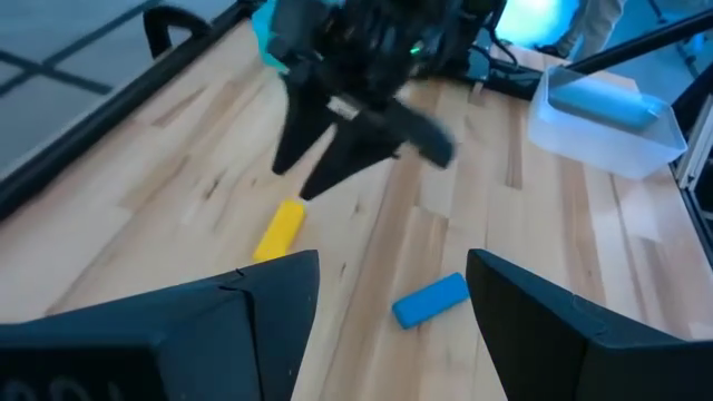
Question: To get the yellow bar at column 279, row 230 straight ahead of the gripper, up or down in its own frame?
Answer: It's down in the gripper's frame.

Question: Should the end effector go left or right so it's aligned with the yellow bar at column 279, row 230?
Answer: left

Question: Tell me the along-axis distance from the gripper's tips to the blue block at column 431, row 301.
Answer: 18.5cm forward.

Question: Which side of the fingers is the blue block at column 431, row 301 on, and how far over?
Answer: Estimate: 5.5cm right.

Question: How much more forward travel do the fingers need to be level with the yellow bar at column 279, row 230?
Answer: 22.5cm more.

